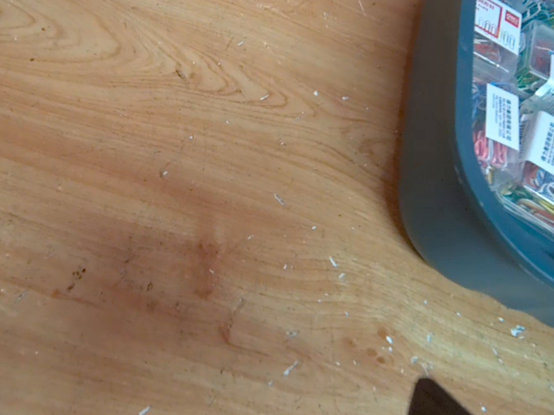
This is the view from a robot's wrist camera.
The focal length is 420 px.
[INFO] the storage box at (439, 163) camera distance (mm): 195
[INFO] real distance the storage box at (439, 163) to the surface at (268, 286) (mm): 91
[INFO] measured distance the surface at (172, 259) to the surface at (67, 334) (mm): 54
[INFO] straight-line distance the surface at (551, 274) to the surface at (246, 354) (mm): 118
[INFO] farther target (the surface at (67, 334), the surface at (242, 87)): surface at (242, 87)
